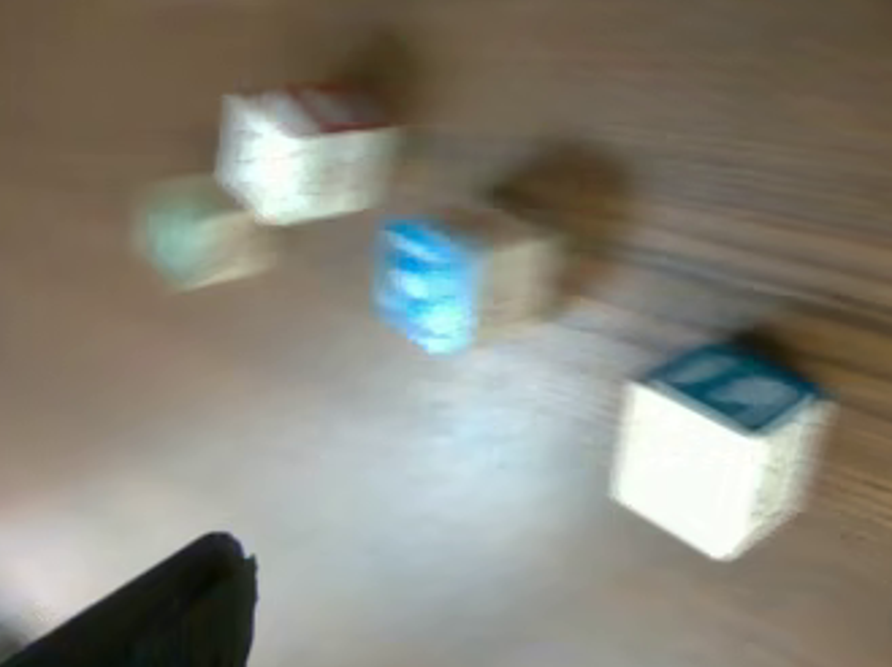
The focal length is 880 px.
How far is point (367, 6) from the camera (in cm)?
26.0
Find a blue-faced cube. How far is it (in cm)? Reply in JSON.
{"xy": [727, 416], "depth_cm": 17.8}
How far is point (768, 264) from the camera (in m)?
0.191
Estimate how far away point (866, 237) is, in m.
0.175
